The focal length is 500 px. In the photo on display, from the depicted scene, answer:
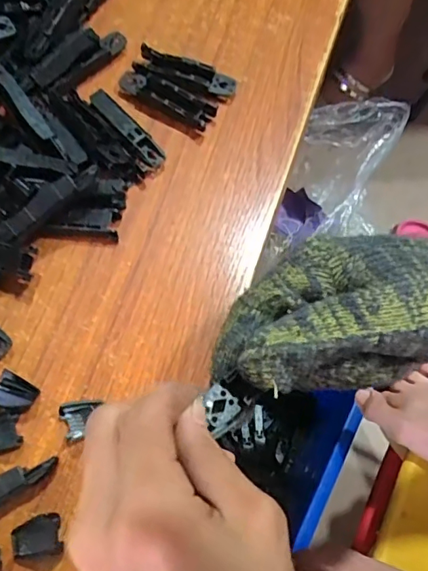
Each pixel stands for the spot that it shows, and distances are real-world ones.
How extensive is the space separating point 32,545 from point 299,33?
0.353m

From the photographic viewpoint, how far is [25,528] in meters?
0.234

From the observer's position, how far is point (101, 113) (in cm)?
31.5

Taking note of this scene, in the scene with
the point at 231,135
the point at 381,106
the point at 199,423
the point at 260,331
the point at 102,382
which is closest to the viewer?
the point at 199,423

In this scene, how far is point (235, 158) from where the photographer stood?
1.046ft

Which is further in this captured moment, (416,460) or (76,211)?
(416,460)

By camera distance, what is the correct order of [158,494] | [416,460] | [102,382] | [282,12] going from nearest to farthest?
[158,494]
[102,382]
[282,12]
[416,460]

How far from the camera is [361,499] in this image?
0.786 meters

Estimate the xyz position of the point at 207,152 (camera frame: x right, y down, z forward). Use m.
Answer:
(-0.004, -0.082, 0.322)

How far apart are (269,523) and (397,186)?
957 millimetres

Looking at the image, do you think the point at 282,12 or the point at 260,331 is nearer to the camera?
the point at 260,331

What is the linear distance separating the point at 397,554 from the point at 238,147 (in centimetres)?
36.2

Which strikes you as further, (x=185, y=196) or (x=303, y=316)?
(x=185, y=196)

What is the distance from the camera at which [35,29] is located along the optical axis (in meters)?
0.333

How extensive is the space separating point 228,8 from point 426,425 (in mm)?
361

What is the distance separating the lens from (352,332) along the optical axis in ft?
0.665

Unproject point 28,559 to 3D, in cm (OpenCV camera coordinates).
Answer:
(-8.9, 13.1, 22.9)

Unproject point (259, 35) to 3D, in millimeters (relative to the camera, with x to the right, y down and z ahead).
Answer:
(31, -167, 357)

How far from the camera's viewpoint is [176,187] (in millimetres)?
311

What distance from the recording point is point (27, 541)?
0.231 meters

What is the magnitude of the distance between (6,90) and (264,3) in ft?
0.610

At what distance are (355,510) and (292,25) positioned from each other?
70.9cm

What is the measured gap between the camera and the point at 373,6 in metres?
0.852
